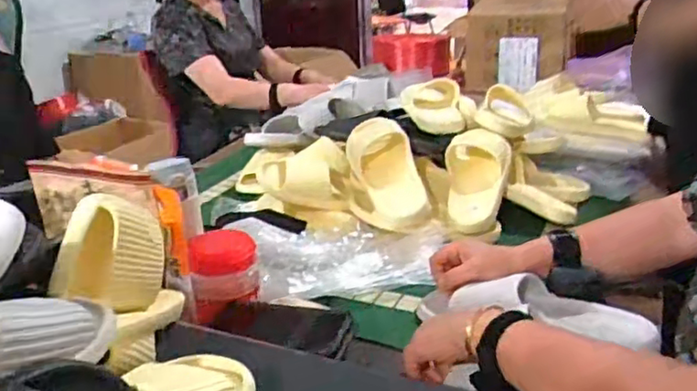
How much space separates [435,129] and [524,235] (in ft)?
0.92

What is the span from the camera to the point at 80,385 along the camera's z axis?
382 millimetres

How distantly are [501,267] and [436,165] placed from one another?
1.180 ft

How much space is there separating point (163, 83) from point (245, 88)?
0.931 ft

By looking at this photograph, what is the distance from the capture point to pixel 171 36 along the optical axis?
2063mm

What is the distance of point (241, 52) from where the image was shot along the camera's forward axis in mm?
2291

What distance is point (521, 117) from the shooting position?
1.35 m

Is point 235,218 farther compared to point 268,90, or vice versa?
point 268,90

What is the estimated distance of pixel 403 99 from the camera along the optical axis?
148.4 centimetres

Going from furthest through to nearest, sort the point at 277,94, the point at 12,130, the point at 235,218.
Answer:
the point at 277,94, the point at 12,130, the point at 235,218

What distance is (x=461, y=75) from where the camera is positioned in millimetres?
2390

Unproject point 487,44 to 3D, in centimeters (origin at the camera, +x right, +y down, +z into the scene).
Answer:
(48.2, -52.3, 226.3)

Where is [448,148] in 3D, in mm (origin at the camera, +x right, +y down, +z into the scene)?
(185, -87, 1210)

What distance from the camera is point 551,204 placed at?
1135mm

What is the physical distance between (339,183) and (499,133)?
325 mm

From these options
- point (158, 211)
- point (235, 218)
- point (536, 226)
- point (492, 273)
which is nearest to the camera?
point (158, 211)

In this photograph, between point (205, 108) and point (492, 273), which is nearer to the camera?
point (492, 273)

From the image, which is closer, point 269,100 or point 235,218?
point 235,218

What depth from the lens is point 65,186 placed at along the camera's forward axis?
0.80 m

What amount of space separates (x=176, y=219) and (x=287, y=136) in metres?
0.69

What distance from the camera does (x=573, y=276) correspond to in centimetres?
87.1

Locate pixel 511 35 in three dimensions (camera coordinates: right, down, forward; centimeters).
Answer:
(55.3, -54.4, 221.9)

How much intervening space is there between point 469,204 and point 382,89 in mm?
871
